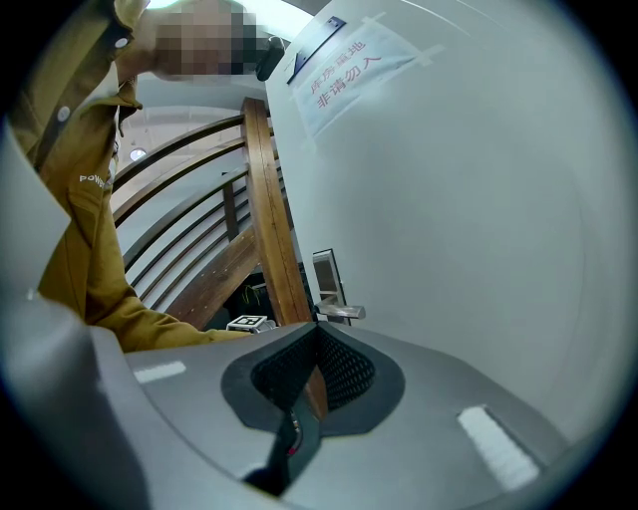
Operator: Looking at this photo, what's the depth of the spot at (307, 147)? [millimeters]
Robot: 356 millimeters
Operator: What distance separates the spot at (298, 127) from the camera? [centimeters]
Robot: 36.5 centimeters
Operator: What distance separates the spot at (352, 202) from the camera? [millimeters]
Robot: 291 millimeters
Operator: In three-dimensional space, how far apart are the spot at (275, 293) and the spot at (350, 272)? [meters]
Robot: 0.492 meters
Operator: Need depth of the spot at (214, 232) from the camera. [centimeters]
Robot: 176.7 centimeters
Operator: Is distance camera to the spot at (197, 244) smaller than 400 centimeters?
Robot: Yes
